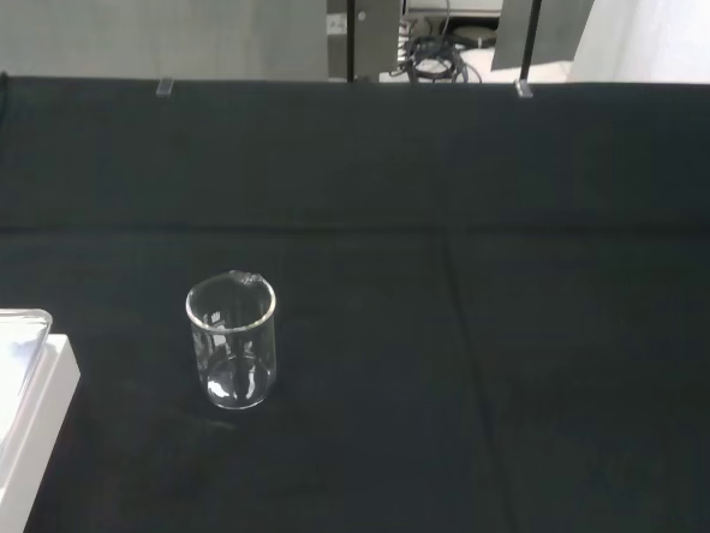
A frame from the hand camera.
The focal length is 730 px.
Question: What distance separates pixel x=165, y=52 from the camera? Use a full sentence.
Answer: In this image, the depth of pixel x=165, y=52 is roughly 150.4 cm.

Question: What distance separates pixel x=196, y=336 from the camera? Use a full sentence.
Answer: In this image, the depth of pixel x=196, y=336 is roughly 57.5 cm.

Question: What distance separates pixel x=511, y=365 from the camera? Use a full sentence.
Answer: In this image, the depth of pixel x=511, y=365 is roughly 65.3 cm.

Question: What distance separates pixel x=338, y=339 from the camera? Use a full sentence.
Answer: In this image, the depth of pixel x=338, y=339 is roughly 67.0 cm.

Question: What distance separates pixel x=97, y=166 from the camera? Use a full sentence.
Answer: In this image, the depth of pixel x=97, y=166 is roughly 86.7 cm.

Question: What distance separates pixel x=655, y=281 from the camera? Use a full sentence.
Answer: In this image, the depth of pixel x=655, y=281 is roughly 74.3 cm.

